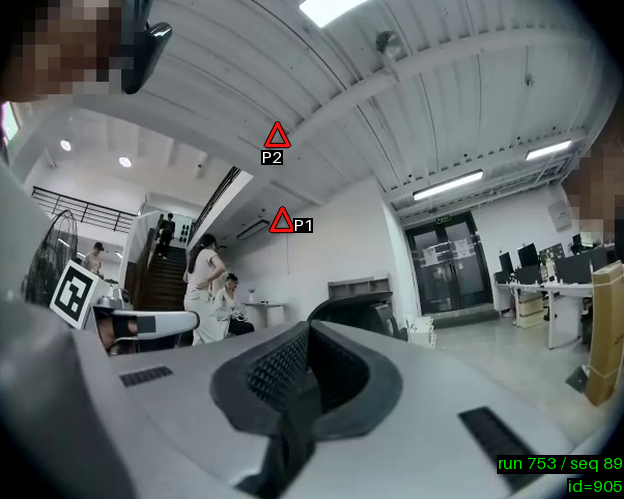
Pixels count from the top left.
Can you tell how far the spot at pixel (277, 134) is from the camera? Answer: The camera is 1.55 metres from the spot at pixel (277, 134).
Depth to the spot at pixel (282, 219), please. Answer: I'd estimate 3.55 metres.
